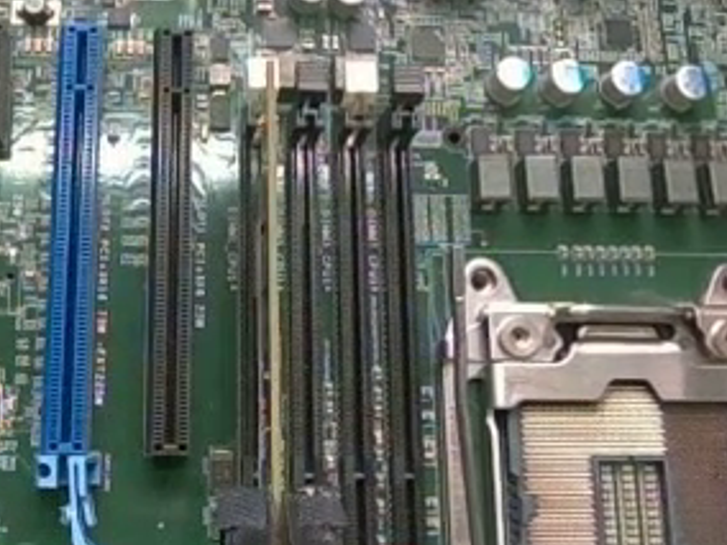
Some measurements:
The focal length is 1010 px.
Input: Tell me the distance between the square steel-framed processor socket at pixel [631, 489] and point [78, 372].
Output: 11.5 cm
Input: What distance separates the square steel-framed processor socket at pixel [631, 489] from the camera?
Output: 22.2 cm
Input: What's the distance between point [415, 500] and point [1, 24]?
Output: 13.2 cm
Input: How far is point [78, 372] from where the picture was taken?
Output: 20.0 cm
